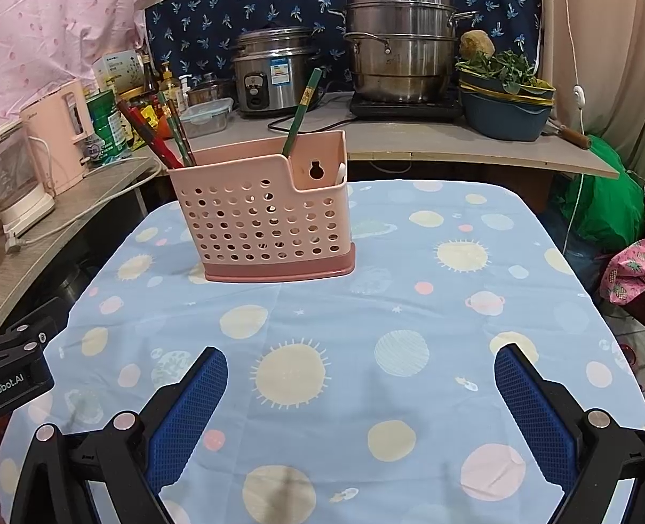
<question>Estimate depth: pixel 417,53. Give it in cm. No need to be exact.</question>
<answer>roughly 62 centimetres</answer>
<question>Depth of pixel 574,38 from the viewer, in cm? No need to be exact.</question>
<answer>roughly 62 centimetres</answer>
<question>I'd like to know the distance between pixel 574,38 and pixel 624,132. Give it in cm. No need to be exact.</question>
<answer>roughly 42 centimetres</answer>
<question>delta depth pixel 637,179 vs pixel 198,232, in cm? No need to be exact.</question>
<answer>roughly 35 centimetres</answer>
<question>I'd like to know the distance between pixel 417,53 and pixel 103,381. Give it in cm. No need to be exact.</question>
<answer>roughly 82 centimetres</answer>
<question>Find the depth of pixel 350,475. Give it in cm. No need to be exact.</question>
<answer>roughly 20 centimetres</answer>
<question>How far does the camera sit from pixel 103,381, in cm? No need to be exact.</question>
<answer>roughly 28 centimetres</answer>
